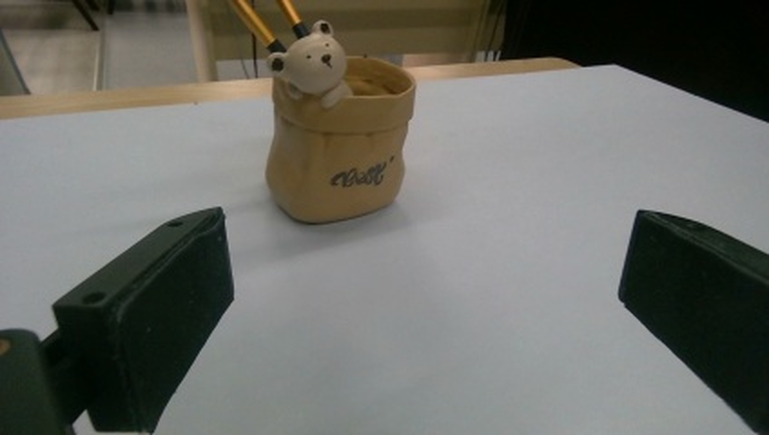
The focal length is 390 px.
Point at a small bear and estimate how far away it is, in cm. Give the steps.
Location: (311, 66)
Edge pixels: (296, 41), (338, 100)
Span in the image = √((338 - 296)² + (100 - 41)²) = 72 px
Actual span ≈ 3.1 cm
Distance = focal length · actual span / span in the image = 390 · 3.1 / 72 = 16.8 cm
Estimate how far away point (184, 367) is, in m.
0.073
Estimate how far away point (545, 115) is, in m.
0.406
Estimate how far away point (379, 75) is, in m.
0.241
